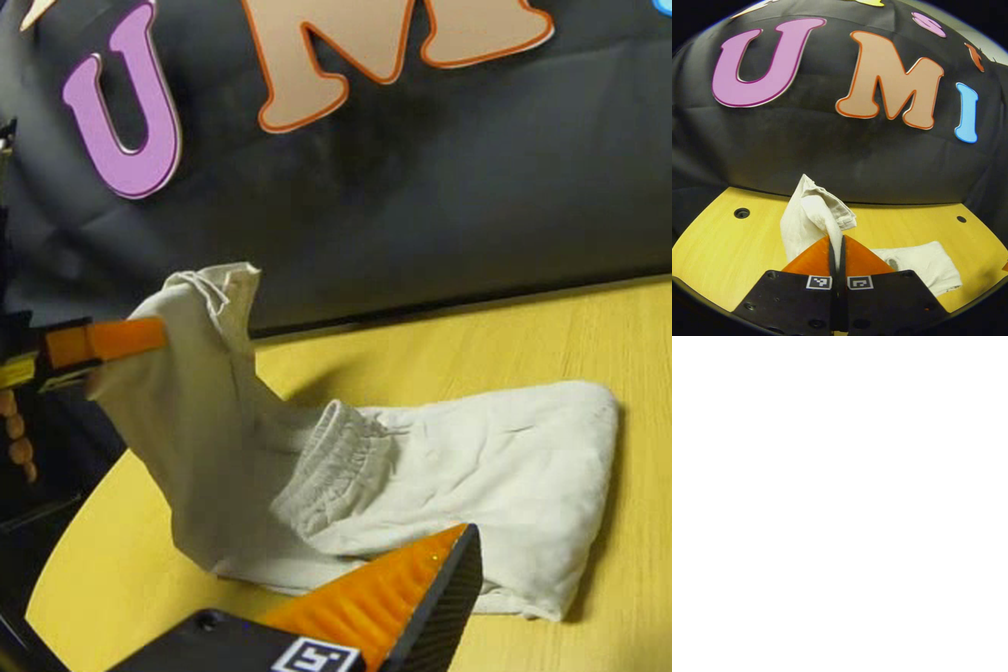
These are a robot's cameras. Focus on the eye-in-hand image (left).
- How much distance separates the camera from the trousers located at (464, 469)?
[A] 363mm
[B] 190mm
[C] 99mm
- A
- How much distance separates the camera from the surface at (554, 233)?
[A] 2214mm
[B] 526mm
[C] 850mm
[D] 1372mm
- B
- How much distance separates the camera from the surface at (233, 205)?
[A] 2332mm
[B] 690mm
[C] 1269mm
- B
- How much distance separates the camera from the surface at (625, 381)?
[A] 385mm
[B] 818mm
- A
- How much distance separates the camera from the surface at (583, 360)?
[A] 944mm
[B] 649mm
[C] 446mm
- C
